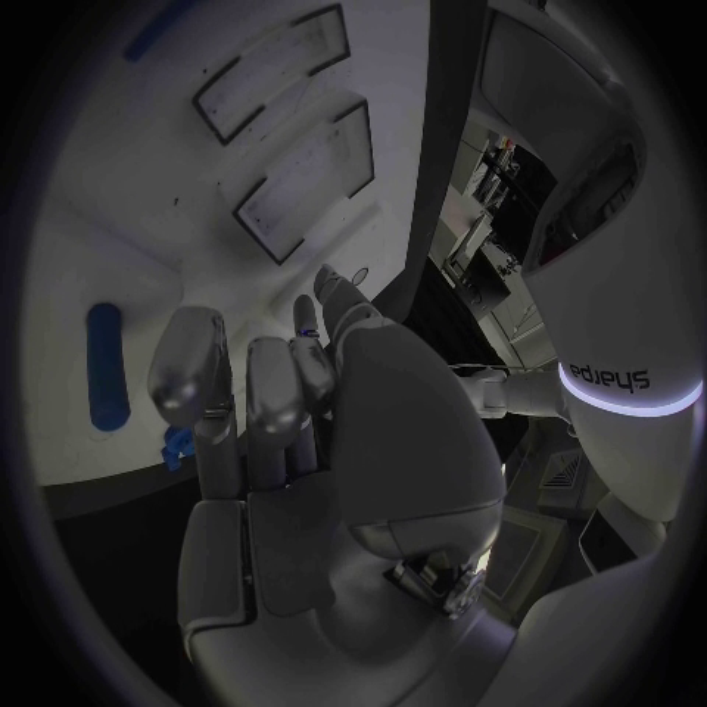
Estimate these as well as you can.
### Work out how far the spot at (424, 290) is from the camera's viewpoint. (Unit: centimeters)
Estimated at 126.5 cm.

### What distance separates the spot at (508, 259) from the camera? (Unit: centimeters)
I'd estimate 230.2 cm.

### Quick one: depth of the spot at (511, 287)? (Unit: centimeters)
Its depth is about 266.4 cm.

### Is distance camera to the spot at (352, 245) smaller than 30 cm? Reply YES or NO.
YES

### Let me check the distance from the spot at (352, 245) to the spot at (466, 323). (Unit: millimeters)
Best guess: 1308 mm.

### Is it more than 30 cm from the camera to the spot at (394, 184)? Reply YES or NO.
NO

